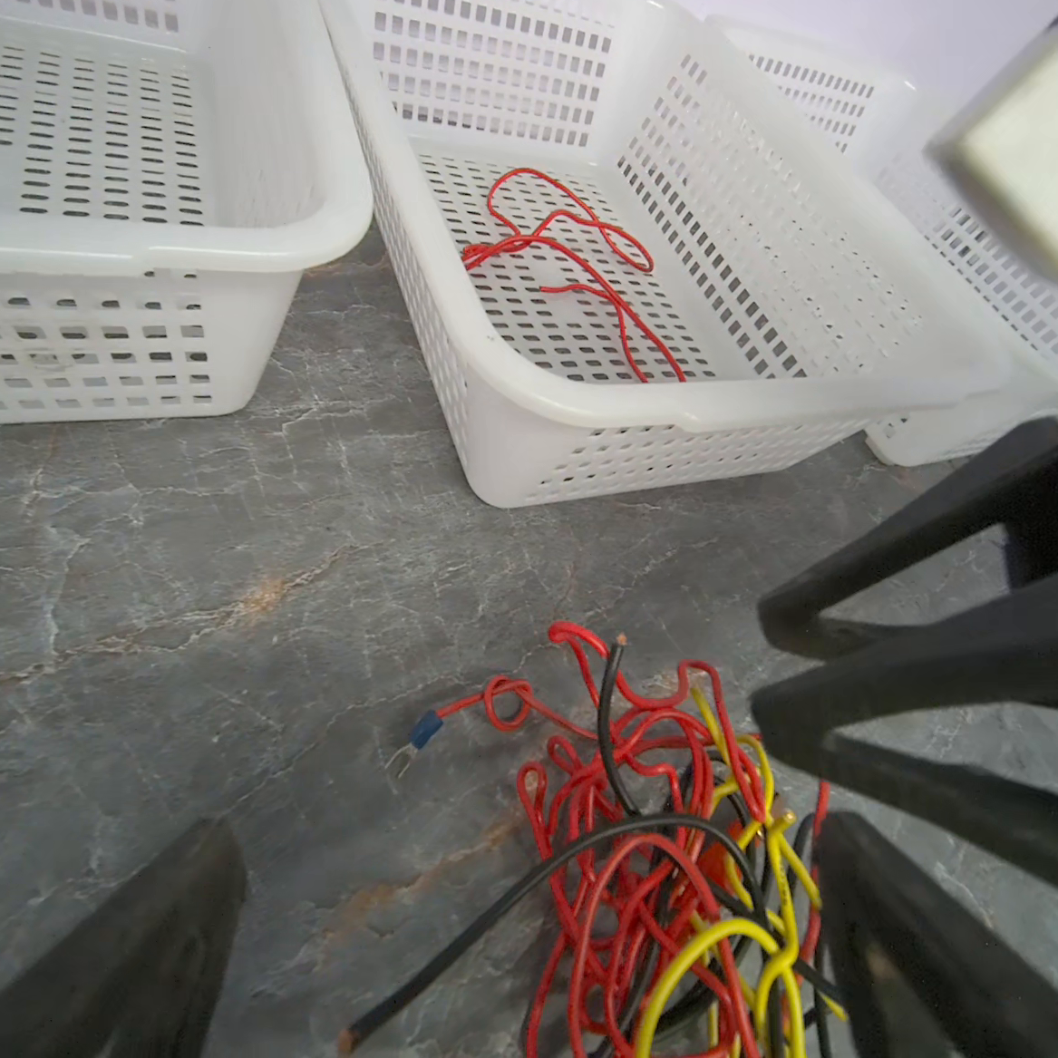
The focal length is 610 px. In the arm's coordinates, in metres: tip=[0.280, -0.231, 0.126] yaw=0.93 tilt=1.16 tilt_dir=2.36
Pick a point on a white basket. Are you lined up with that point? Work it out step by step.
White basket: pixel (109, 179)
Spot straight below the gripper: (388, 939)
Offset right in the picture ≈ -0.176 m
Offset up in the picture ≈ 0.286 m
Picture right, in the arm's axes = (cos(yaw), sin(yaw)) = (cos(0.93), sin(0.93)) = (0.598, 0.802)
Picture up, in the arm's axes = (-sin(yaw), cos(yaw)) = (-0.802, 0.598)
Move = offset right * picture right + offset up * picture up = -0.176 * (0.598, 0.802) + 0.286 * (-0.802, 0.598) = (-0.335, 0.030) m
Target = tip + move = (0.280, -0.231) + (-0.335, 0.030) = (-0.055, -0.201) m
Length of the move = sqrt((-0.335)^2 + 0.030^2) = 0.336 m
Lined up (within 0.02 m)? 0.336 >= 0.02, so no
